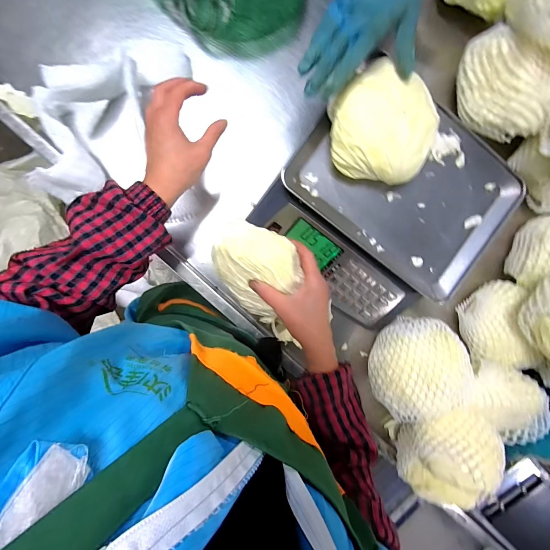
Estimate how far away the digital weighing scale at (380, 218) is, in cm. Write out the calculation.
Opposite edges: (470, 130), (337, 309)
Actual size ≈ 36.2 cm
Size in the image = √((470 − 337)² + (309 − 130)²) = 223 px
Focal length ≈ 310 px
Distance from the camera = focal length × actual size / size in the image = 310 × 36.2 / 223 = 50.3 cm
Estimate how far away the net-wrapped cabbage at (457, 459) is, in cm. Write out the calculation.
Opposite edges: (396, 459), (505, 459)
Actual size ≈ 18.7 cm
Size in the image = 505 − 396 = 109 px
Distance from the camera = focal length × actual size / size in the image = 310 × 18.7 / 109 = 53.2 cm
